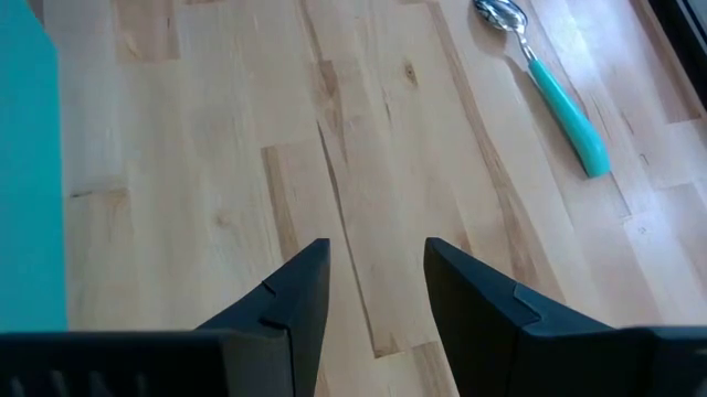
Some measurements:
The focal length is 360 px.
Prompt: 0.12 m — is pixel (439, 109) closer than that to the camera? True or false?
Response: false

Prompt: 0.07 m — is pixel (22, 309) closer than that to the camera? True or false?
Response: false

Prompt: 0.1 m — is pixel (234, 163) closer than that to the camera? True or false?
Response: false

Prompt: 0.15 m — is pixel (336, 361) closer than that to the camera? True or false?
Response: false

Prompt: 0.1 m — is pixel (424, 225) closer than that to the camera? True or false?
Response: false

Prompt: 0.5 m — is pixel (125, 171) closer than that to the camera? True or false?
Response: true

